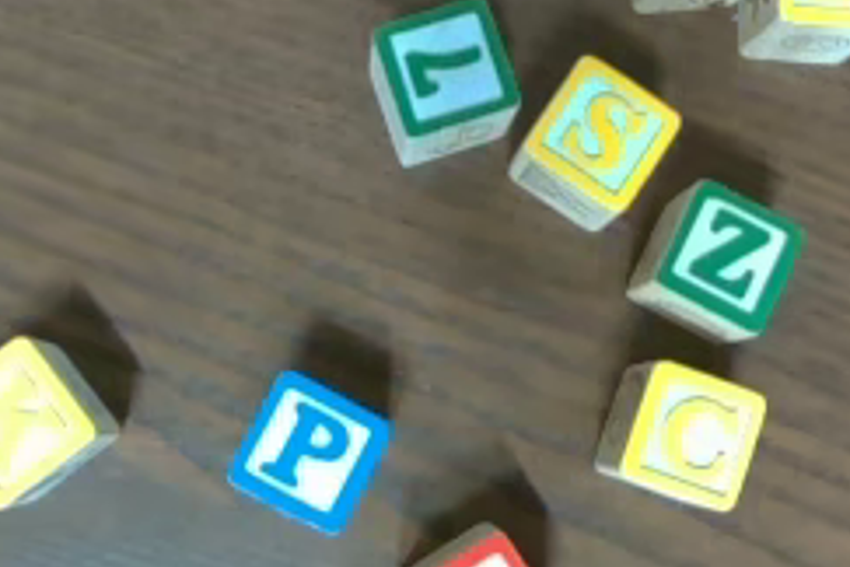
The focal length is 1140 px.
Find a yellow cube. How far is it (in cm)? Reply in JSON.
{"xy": [687, 418], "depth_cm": 27.6}
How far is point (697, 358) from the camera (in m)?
0.308
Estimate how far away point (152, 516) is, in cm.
29.6
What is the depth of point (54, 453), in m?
0.266
